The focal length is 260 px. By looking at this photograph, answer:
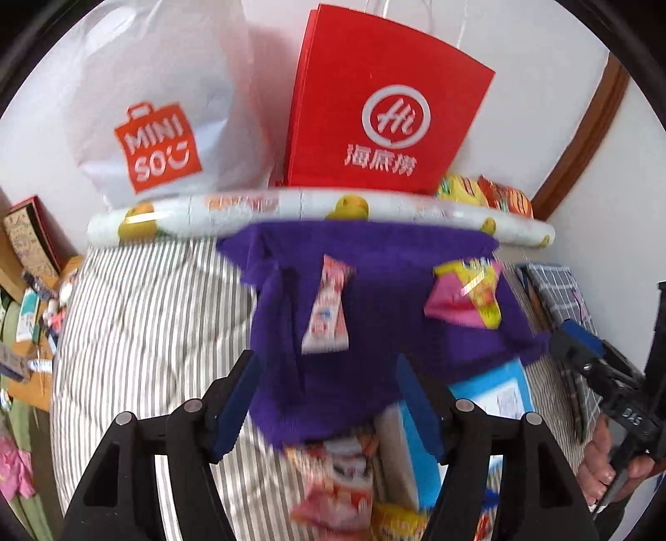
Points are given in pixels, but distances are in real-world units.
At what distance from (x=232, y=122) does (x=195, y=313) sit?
0.638 ft

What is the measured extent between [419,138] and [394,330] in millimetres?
237

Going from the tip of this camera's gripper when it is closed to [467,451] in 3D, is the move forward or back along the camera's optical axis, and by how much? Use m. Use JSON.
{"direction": "back", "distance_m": 0.078}

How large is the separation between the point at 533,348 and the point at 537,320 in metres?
0.132

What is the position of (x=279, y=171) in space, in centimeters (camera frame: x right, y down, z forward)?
(-7.3, -17.5, 35.2)

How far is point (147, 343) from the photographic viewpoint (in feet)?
0.657

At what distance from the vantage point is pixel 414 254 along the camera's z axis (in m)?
0.327

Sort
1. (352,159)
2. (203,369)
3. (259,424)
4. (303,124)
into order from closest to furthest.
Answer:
(259,424) < (203,369) < (303,124) < (352,159)

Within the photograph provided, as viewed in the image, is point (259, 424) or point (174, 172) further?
point (174, 172)

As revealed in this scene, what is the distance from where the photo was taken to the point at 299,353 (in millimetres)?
223

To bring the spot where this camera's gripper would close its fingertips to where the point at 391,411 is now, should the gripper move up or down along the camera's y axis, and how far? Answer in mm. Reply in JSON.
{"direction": "down", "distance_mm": 56}

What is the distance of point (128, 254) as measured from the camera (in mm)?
246

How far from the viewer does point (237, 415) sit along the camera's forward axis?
3.15 inches

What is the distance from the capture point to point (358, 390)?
8.41 inches

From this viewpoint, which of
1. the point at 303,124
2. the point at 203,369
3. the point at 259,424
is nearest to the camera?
the point at 259,424

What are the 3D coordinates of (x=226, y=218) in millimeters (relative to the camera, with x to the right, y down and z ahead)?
(-109, -75, 251)

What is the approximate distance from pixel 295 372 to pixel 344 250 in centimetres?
15.7

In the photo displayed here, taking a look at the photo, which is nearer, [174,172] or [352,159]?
[174,172]

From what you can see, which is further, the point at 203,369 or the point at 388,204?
the point at 388,204

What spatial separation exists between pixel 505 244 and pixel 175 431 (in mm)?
565

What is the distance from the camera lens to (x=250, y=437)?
0.179m

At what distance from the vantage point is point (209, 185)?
24.5cm

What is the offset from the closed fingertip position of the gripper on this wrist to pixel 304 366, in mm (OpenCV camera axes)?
(-21, 34, 87)

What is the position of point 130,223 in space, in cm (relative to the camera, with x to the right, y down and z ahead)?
(-22.3, -7.3, 21.7)

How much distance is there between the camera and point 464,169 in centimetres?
45.2

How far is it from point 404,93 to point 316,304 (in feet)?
0.818

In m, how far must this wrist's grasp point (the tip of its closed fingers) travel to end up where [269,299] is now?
0.095
